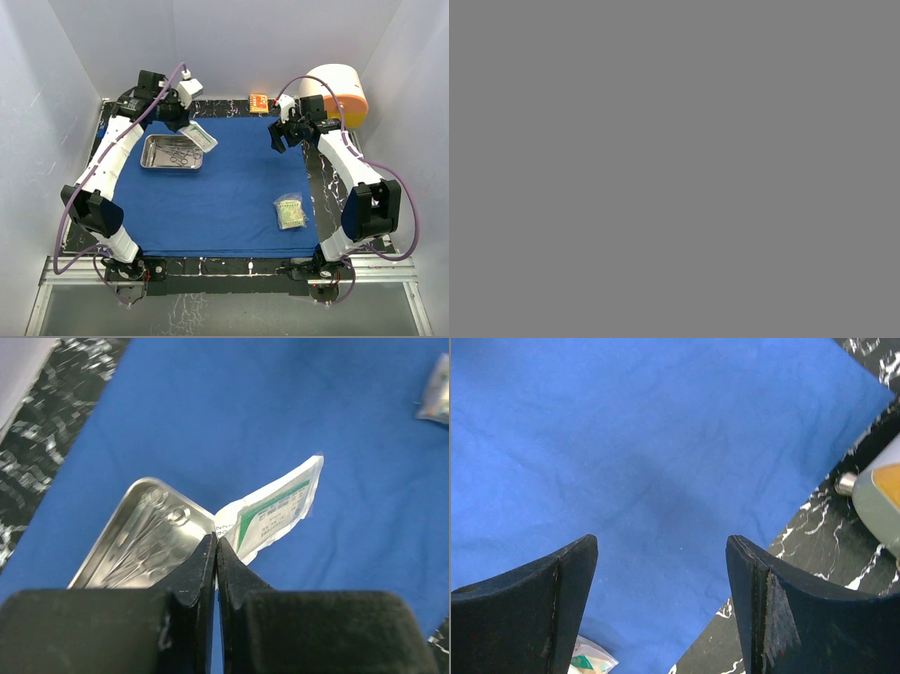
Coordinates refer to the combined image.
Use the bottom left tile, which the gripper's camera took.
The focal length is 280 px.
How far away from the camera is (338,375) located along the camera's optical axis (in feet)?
1.284

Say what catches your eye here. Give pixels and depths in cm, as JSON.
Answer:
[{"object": "tray", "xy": [137, 545], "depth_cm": 41.3}, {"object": "packet", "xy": [275, 512], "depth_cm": 18.6}]

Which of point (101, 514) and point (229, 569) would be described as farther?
point (101, 514)

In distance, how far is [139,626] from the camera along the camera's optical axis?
0.104ft

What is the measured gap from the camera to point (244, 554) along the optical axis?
7.00 inches

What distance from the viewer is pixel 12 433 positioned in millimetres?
433

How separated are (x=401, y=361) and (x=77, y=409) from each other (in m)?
0.484

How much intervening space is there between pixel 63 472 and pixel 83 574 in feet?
0.534

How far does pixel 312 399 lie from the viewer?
0.394 meters

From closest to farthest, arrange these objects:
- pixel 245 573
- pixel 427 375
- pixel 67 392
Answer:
pixel 245 573 → pixel 427 375 → pixel 67 392

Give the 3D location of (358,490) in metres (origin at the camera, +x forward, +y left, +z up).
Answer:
(0.388, -0.198, 0.024)

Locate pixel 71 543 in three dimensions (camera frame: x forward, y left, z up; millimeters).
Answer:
(421, 228, -55)

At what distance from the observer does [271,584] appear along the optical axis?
397 mm

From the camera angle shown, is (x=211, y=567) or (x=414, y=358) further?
(x=414, y=358)

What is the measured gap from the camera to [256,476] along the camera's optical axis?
40.1 centimetres

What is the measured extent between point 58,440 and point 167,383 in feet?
0.631

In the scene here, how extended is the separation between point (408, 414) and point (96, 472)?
46.2cm

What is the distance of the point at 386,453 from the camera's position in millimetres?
386
